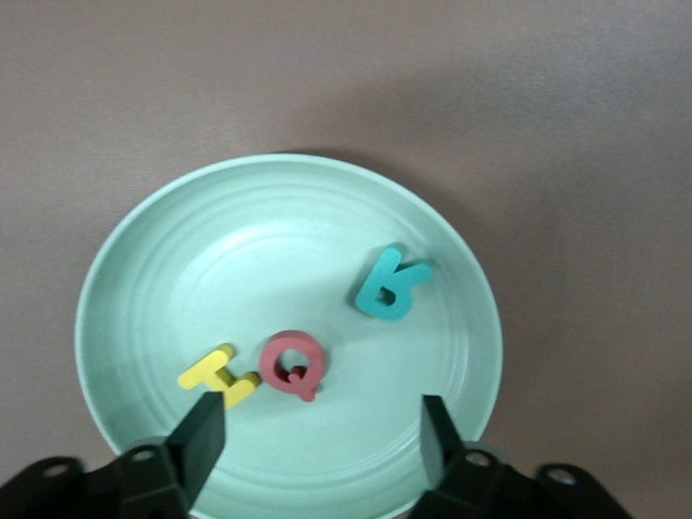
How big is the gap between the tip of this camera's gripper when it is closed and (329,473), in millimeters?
90

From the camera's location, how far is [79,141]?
194 mm

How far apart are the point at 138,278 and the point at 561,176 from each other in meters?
0.209

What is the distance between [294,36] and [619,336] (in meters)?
0.224

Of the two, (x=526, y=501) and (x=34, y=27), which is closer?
(x=526, y=501)

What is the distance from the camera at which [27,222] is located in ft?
0.669

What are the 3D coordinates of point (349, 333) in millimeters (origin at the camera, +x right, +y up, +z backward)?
(0, -36, -216)

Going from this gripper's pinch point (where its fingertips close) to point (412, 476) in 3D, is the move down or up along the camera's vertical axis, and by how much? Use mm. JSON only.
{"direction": "down", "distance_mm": 50}

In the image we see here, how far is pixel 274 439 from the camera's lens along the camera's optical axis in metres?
0.233

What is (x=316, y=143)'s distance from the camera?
19.6cm

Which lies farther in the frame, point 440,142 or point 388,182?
point 440,142

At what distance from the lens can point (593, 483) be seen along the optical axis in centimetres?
10.0

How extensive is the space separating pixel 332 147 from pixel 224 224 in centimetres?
6.3

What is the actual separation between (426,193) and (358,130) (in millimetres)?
44

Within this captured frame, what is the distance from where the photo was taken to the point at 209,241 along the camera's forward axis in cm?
20.2

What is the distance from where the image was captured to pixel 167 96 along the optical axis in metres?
0.190

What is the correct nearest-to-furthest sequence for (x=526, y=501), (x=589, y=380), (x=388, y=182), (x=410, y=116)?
1. (x=526, y=501)
2. (x=388, y=182)
3. (x=410, y=116)
4. (x=589, y=380)

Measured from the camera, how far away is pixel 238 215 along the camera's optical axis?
0.650ft

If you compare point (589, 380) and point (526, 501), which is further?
point (589, 380)

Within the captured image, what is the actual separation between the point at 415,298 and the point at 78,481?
0.151 metres

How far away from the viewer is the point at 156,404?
218 mm

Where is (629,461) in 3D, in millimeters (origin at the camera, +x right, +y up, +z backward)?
(166, -117, -246)

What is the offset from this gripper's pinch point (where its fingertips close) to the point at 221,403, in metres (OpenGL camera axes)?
(-0.037, 0.011, 0.011)

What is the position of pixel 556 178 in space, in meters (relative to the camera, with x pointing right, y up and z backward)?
(0.100, 0.041, -0.202)

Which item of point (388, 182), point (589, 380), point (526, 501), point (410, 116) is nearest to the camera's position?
point (526, 501)

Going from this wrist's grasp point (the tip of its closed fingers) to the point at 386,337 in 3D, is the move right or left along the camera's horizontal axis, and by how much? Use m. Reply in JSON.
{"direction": "right", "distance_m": 0.029}

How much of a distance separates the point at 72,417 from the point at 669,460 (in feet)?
1.135
